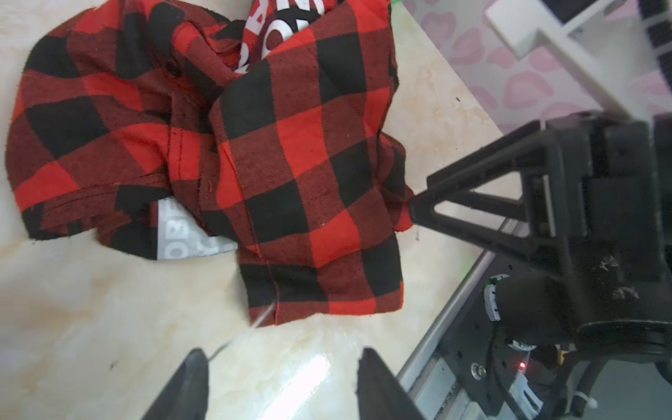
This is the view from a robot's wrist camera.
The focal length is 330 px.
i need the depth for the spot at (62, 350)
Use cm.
17 cm
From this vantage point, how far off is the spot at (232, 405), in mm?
218 mm
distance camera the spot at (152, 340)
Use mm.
202 mm
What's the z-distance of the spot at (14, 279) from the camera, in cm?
17 cm
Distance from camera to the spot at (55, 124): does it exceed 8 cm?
Yes
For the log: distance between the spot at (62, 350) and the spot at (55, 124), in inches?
5 in
